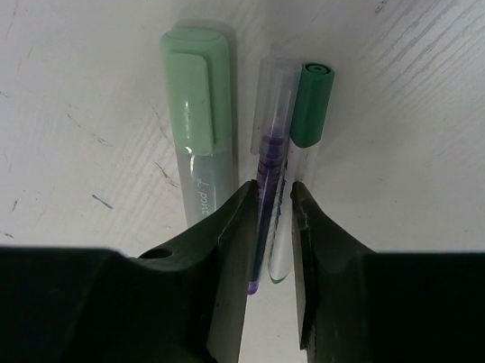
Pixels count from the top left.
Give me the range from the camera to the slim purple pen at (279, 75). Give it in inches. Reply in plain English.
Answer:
The camera is separated from the slim purple pen at (279, 75) by 5.0 inches.
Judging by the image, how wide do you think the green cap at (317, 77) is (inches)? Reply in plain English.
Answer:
A grasp on the green cap at (317, 77) requires a jaw opening of about 0.5 inches.
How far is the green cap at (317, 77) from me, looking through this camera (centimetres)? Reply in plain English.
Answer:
From the viewpoint of this photo, the green cap at (317, 77) is 12.3 centimetres away.
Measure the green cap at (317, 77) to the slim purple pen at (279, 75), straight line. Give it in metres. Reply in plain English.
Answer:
Measured point to point, the green cap at (317, 77) and the slim purple pen at (279, 75) are 0.014 metres apart.
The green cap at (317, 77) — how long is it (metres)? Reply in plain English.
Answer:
From one end to the other, the green cap at (317, 77) is roughly 0.033 metres.
